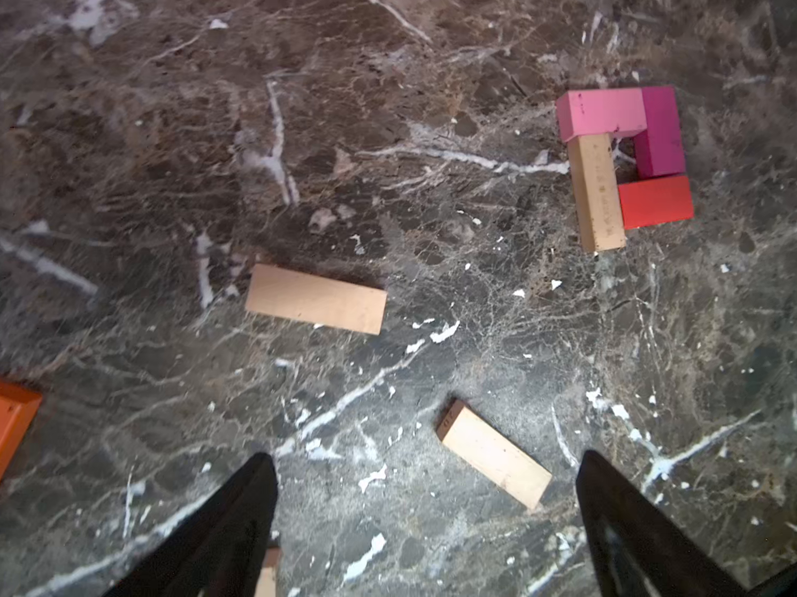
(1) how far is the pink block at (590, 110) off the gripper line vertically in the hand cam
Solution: Target offset 7 centimeters up.
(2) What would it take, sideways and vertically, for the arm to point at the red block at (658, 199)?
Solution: Correction is 17 centimeters to the right and 1 centimeter up.
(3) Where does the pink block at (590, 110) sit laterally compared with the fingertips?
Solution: 12 centimeters to the right, roughly.
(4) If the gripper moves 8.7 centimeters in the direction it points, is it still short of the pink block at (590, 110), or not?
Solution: yes
